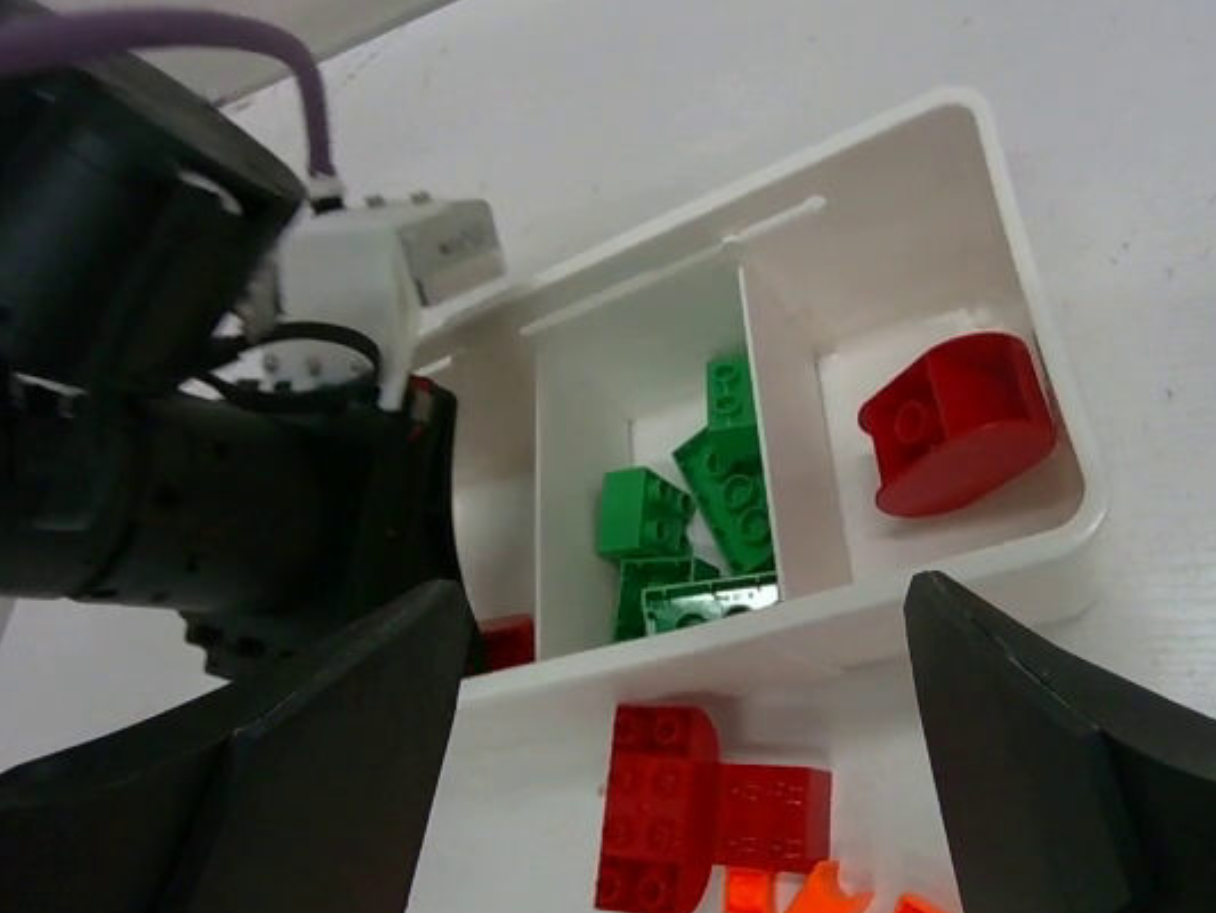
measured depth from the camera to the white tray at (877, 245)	30.3 centimeters
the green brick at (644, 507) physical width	3.6 centimeters
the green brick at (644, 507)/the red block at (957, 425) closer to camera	The red block
